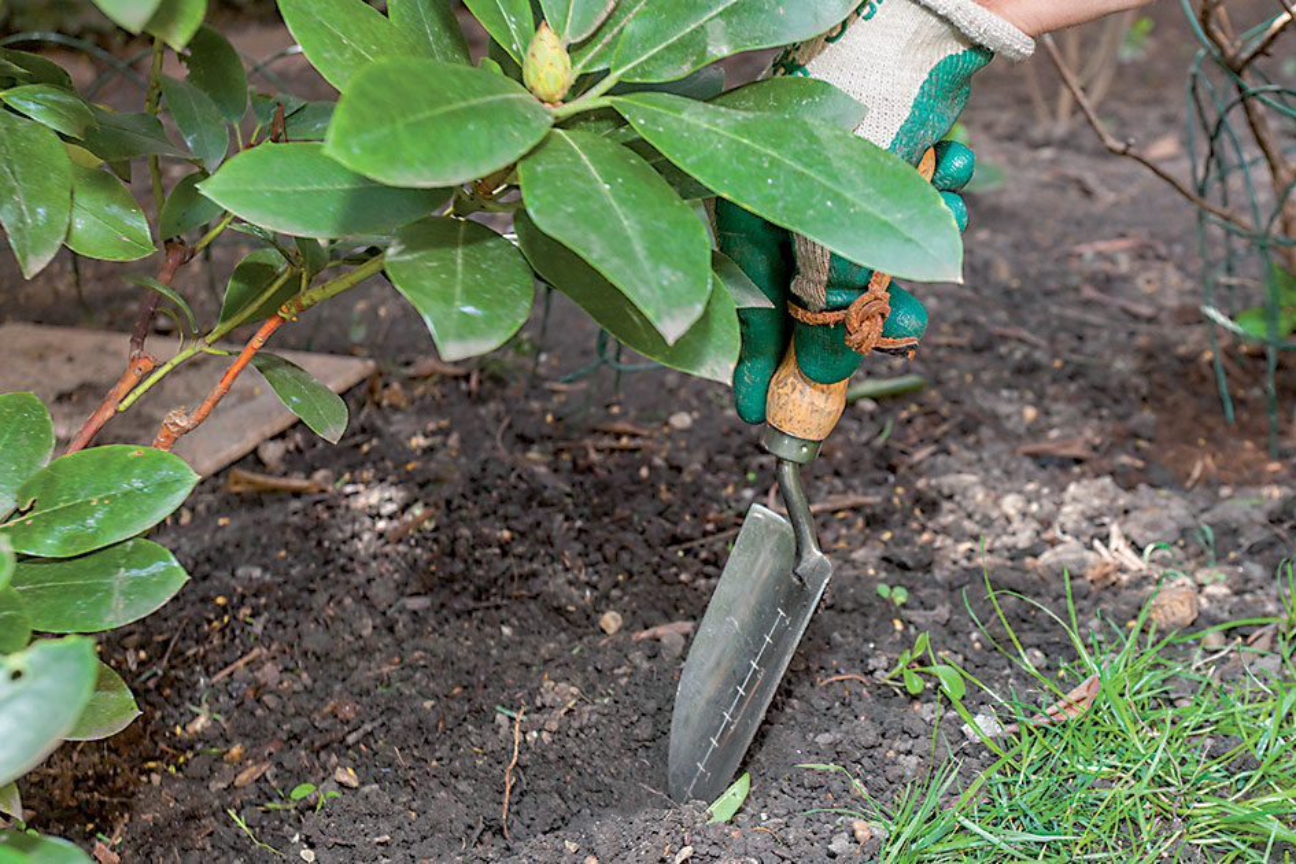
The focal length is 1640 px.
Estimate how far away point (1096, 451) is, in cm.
117.6
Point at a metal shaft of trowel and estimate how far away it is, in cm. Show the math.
Pixel: (798, 516)
Endpoints: (786, 460), (804, 582)
Span in the image = √((804 − 786)² + (582 − 460)²) = 123 px
Real span ≈ 6.2 cm
Depth = focal length × real span / span in the image = 1640 × 6.2 / 123 = 82.7 cm
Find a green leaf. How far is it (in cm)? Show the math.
Pixel: (808, 181)
Endpoints: (613, 99), (962, 250)
Span in the image = √((962 − 613)² + (250 − 99)²) = 380 px
Real span ≈ 14.4 cm
Depth = focal length × real span / span in the image = 1640 × 14.4 / 380 = 62.1 cm
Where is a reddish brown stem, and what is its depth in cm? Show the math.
Pixel: (218, 391)
Endpoints: (158, 449), (283, 317)
Span in the image = √((283 − 158)² + (449 − 317)²) = 182 px
Real span ≈ 8.0 cm
Depth = focal length × real span / span in the image = 1640 × 8.0 / 182 = 72.1 cm
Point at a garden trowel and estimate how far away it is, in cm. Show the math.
Pixel: (754, 598)
Endpoints: (697, 796), (820, 384)
Span in the image = √((820 − 697)² + (796 − 384)²) = 430 px
Real span ≈ 22.1 cm
Depth = focal length × real span / span in the image = 1640 × 22.1 / 430 = 84.3 cm
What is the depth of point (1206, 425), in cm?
120.9
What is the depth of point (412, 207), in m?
0.64
